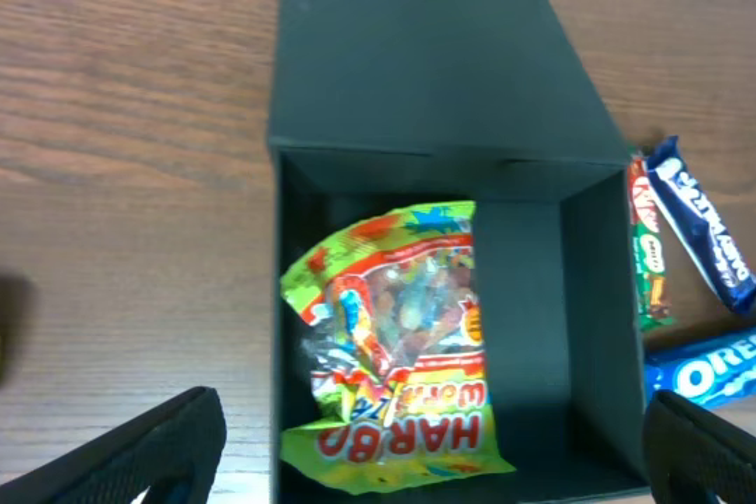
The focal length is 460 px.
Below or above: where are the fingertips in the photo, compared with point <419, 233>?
In the photo, the fingertips are below point <419, 233>.
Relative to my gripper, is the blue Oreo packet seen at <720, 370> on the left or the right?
Confirmed: right.
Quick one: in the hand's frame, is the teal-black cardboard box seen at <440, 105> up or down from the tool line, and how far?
Shift 34 mm up.
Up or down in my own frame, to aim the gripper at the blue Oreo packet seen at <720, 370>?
Move the gripper down.
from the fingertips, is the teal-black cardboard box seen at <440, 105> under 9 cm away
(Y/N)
N
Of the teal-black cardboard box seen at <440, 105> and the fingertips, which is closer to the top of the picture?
The teal-black cardboard box seen at <440, 105> is closer to the top edge than the fingertips.
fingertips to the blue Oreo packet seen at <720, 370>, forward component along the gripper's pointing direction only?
Estimated 172 mm.
